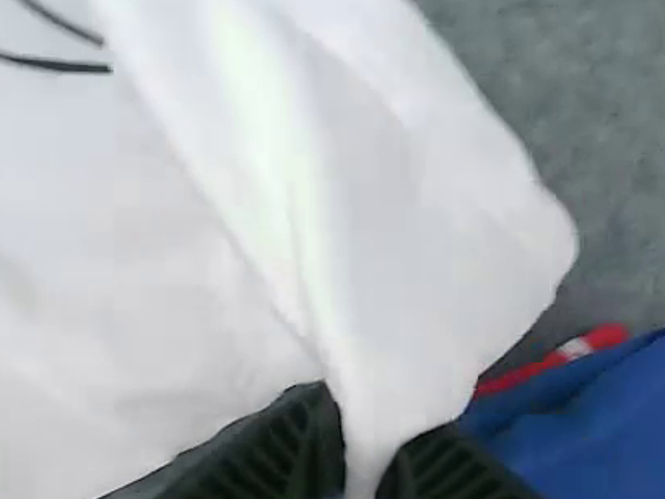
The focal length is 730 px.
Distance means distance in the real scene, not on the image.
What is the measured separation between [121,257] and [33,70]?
2.36 inches

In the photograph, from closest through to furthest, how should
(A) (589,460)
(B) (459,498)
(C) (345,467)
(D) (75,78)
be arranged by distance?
(B) (459,498) < (C) (345,467) < (D) (75,78) < (A) (589,460)

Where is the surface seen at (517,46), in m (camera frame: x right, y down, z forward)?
(0.072, -0.079, 0.283)

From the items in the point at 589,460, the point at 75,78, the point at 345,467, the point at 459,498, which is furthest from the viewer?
the point at 589,460

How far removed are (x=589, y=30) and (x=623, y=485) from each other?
0.605 ft

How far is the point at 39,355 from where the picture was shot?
0.24 metres

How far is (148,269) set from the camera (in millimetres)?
247

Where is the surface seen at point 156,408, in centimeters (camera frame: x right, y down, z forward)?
(-5.9, 5.4, 25.3)

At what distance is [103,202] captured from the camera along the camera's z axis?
23.9cm

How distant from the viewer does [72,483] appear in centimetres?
24.8

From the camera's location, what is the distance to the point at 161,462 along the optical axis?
0.26 metres

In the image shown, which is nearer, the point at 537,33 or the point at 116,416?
the point at 116,416

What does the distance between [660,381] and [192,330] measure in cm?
18.4

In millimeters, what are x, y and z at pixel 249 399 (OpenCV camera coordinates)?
(-29, 53, 263)

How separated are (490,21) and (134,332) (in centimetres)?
17.1

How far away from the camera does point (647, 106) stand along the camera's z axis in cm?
30.7

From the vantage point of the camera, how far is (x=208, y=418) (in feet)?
0.85

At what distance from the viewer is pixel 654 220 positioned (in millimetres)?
315

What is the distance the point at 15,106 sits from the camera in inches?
8.98

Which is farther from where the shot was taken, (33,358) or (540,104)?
(540,104)

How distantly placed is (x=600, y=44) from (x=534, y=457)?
6.64 inches

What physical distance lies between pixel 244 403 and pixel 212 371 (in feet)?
0.06
